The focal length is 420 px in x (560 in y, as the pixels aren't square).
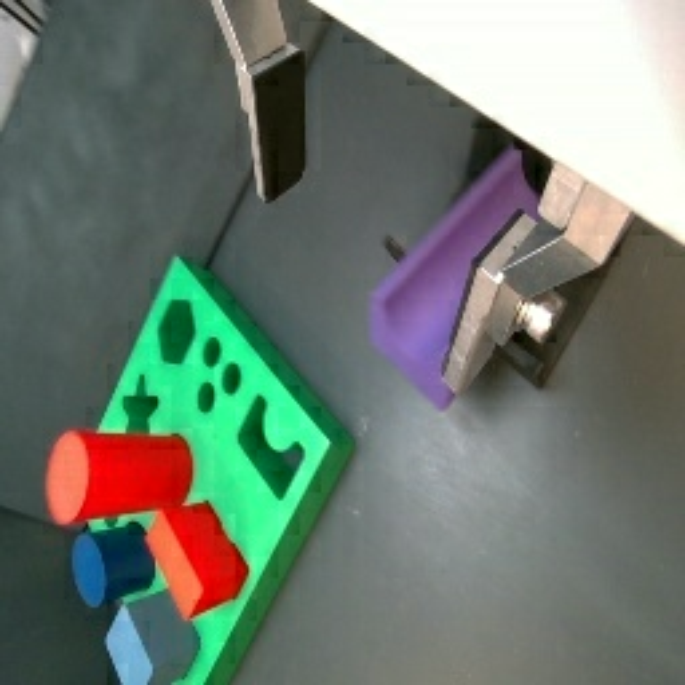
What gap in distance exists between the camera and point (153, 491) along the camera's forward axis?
0.34 m

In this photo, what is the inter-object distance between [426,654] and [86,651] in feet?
1.14

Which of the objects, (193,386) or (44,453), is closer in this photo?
(193,386)

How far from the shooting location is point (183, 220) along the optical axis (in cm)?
44.9

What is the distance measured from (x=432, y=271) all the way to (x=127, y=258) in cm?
34.1

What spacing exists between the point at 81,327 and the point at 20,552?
0.20 m

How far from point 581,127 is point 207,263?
0.45 m

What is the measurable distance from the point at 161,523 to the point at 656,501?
34.8 cm

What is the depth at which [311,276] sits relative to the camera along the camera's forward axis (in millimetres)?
408

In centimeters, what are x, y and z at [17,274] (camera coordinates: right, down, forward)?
(-32.7, -5.5, 42.7)

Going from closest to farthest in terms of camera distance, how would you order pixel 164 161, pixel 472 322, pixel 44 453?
pixel 472 322, pixel 164 161, pixel 44 453

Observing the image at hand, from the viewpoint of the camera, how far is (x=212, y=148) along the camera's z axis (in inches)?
17.20

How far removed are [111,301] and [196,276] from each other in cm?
11.4

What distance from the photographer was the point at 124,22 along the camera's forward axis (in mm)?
392

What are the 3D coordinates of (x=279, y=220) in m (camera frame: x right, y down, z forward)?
(-0.057, -0.097, 0.434)

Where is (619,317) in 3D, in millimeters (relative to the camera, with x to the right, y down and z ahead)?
(198, -15, 288)

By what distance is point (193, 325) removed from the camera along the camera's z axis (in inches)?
18.07

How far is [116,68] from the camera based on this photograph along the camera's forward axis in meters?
0.40

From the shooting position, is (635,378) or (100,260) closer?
(635,378)

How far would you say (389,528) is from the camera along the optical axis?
0.34 meters

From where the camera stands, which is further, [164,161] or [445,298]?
[164,161]

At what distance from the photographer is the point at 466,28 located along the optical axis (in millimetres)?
69

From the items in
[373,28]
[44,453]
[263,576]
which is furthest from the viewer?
[44,453]
